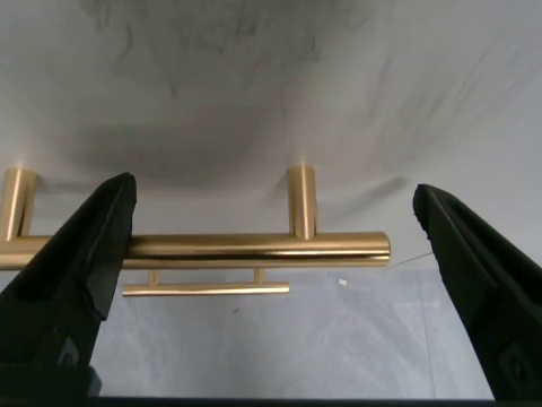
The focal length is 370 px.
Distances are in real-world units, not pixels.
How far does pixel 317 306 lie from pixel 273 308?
62 mm

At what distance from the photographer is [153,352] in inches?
19.16

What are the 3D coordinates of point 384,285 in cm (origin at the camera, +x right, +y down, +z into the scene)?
(16.2, 11.8, 54.1)

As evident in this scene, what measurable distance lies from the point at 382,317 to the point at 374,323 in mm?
15

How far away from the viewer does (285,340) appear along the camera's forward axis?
505mm

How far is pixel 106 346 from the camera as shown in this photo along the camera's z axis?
481mm

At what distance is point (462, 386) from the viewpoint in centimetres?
50.7

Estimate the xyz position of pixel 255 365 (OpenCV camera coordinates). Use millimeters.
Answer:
(-21, 217, 493)

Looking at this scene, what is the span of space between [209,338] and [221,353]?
0.03m

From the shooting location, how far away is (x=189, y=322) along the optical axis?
0.50 metres

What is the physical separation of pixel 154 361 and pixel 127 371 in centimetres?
3.7

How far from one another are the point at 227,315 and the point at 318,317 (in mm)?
127

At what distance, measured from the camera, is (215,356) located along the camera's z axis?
0.49 meters

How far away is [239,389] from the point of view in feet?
1.54

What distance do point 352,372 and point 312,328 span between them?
0.08 meters

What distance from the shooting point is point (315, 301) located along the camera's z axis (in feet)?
1.72

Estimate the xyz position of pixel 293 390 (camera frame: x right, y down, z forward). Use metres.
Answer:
(0.027, 0.237, 0.469)

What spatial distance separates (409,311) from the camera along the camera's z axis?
1.746 feet
